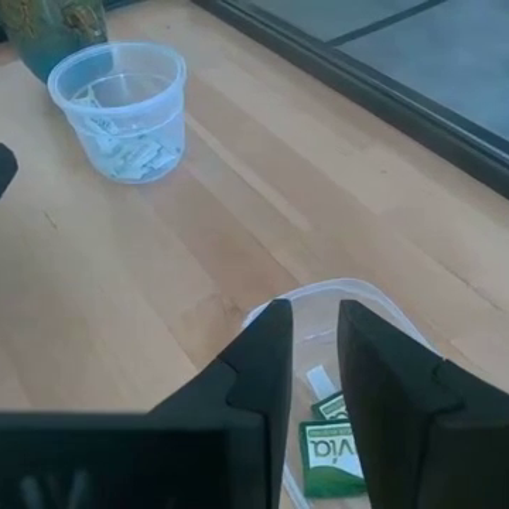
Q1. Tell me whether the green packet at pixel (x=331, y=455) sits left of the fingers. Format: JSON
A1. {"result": false}

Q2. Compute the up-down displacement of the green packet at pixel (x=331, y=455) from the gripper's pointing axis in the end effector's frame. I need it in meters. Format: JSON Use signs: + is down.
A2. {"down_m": 0.137}

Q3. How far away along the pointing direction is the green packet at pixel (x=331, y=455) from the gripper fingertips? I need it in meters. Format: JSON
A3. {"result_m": 0.100}

